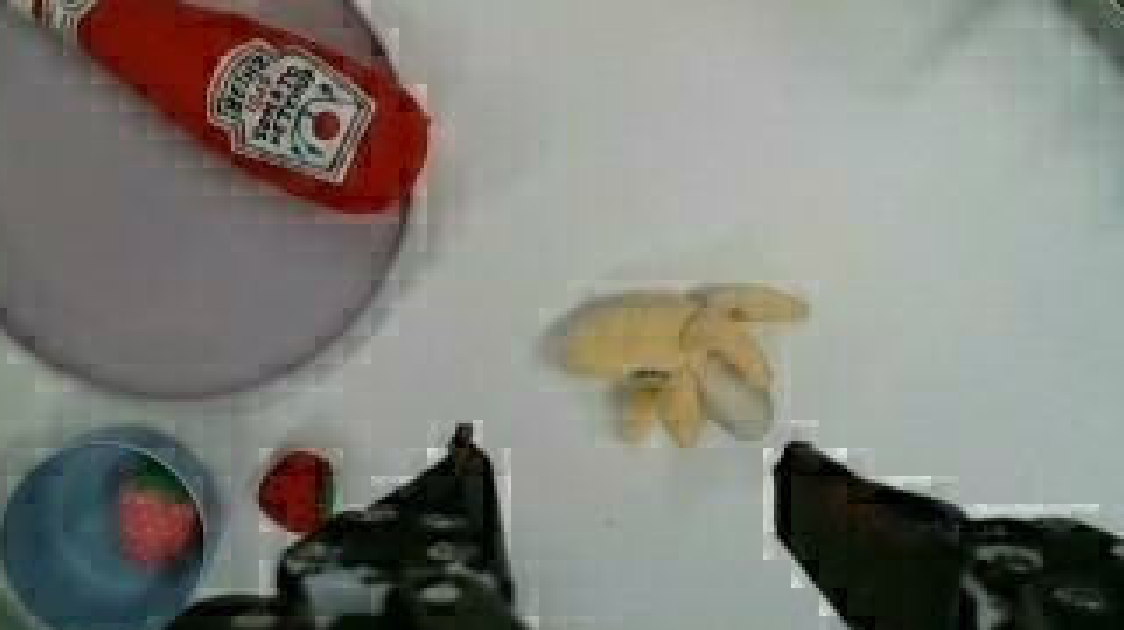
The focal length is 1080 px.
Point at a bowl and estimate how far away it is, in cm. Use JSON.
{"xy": [71, 547], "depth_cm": 55.7}
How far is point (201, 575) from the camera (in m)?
0.55
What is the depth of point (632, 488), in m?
0.57
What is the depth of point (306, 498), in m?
0.55
